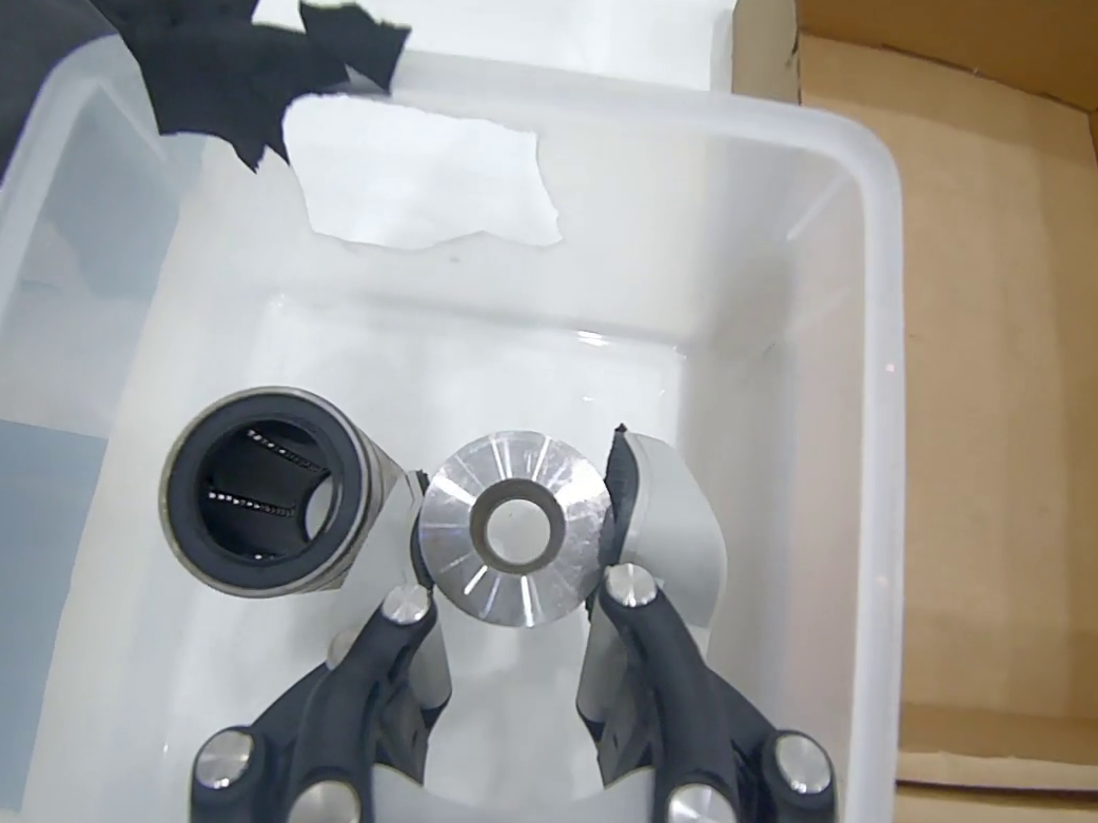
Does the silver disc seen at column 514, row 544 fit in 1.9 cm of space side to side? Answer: No
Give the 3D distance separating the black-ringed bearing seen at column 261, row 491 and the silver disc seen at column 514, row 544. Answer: About 8.4 cm
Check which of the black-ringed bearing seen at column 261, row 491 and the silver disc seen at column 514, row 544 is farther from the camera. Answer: The black-ringed bearing
